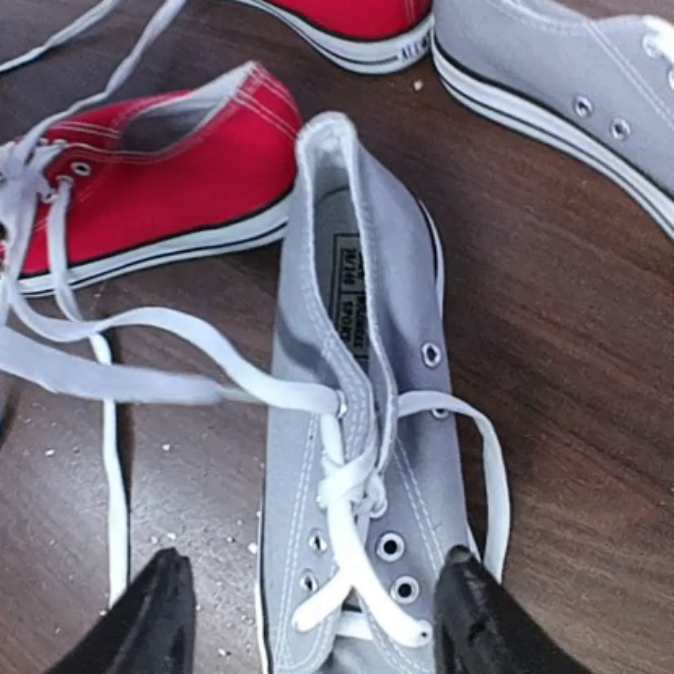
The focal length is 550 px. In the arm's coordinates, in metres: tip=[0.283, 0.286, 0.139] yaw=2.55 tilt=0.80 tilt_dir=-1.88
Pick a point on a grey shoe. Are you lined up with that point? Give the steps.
Grey shoe: at (625, 95)
Spot straight below the gripper: (381, 530)
Error right in the image ≈ 0.106 m
Error up in the image ≈ 0.142 m
Image right, in the arm's axes = (cos(yaw), sin(yaw)) = (cos(2.55), sin(2.55)) = (-0.830, 0.558)
Image up, in the arm's axes = (-sin(yaw), cos(yaw)) = (-0.558, -0.830)
Move = error right × image right + error up × image up = 0.106 × (-0.830, 0.558) + 0.142 × (-0.558, -0.830) = (-0.167, -0.059) m
Target = tip + move = (0.283, 0.286) + (-0.167, -0.059) = (0.116, 0.227) m
Distance to move = √((-0.167)² + (-0.059)²) = 0.177 m
Lined up (within 0.02 m)? 0.177 ≥ 0.02, so no
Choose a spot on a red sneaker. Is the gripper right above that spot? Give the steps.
Red sneaker: at (173, 176)
Spot straight below the gripper: (381, 530)
Error right in the image ≈ -0.082 m
Error up in the image ≈ 0.142 m
Image right, in the arm's axes = (cos(yaw), sin(yaw)) = (cos(2.55), sin(2.55)) = (-0.830, 0.558)
Image up, in the arm's axes = (-sin(yaw), cos(yaw)) = (-0.558, -0.830)
Move = error right × image right + error up × image up = -0.082 × (-0.830, 0.558) + 0.142 × (-0.558, -0.830) = (-0.011, -0.164) m
Target = tip + move = (0.283, 0.286) + (-0.011, -0.164) = (0.272, 0.122) m
Distance to move = √((-0.011)² + (-0.164)²) = 0.164 m
Lined up (within 0.02 m)? 0.164 ≥ 0.02, so no
